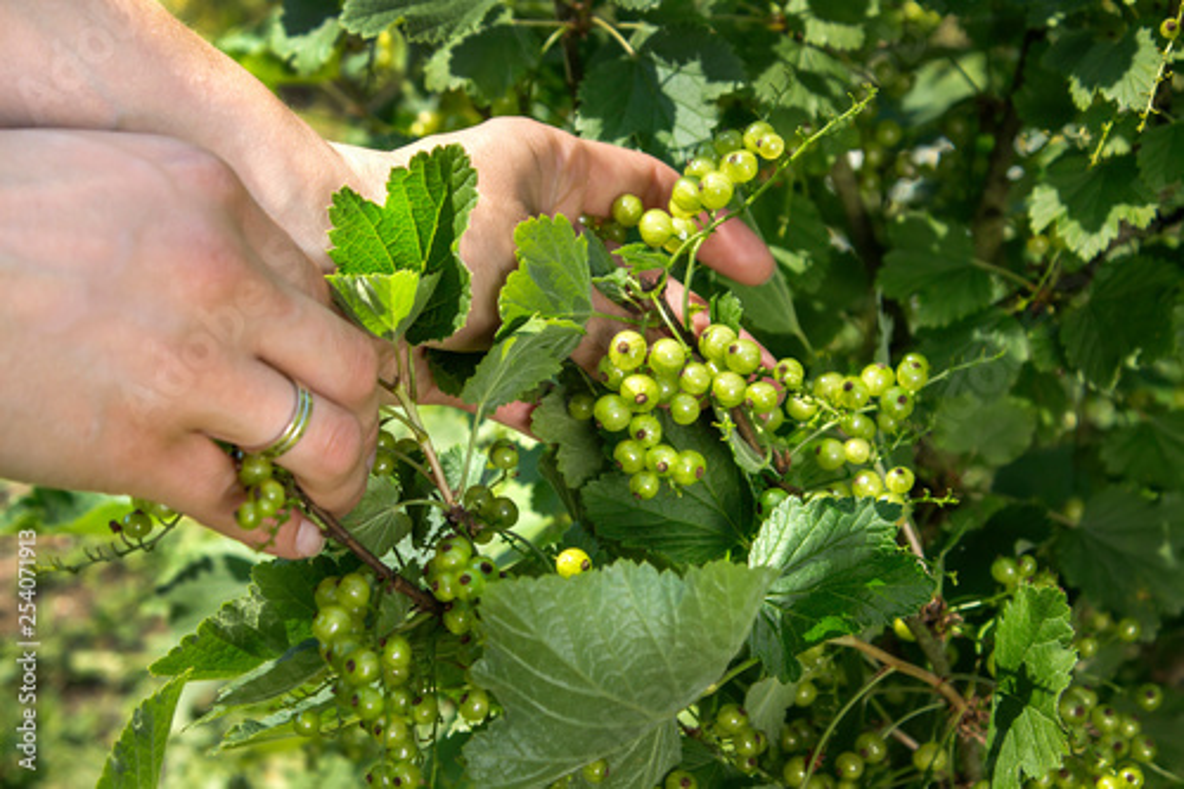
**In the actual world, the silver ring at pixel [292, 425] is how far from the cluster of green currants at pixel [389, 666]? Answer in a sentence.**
The segment joining the silver ring at pixel [292, 425] and the cluster of green currants at pixel [389, 666] has a length of 7.0cm.

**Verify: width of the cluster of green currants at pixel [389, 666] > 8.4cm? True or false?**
False.

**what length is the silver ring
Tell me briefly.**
Along its longest axis, the silver ring measures 2.0cm.

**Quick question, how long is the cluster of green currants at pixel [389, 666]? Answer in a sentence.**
A ruler laid along the cluster of green currants at pixel [389, 666] would read about 6.9cm.

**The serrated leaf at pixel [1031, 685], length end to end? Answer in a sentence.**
Tip to tip, the serrated leaf at pixel [1031, 685] measures about 5.8cm.

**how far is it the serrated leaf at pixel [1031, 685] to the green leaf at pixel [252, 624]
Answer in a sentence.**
The estimated distance from the green leaf at pixel [252, 624] to the serrated leaf at pixel [1031, 685] is 23.3cm.

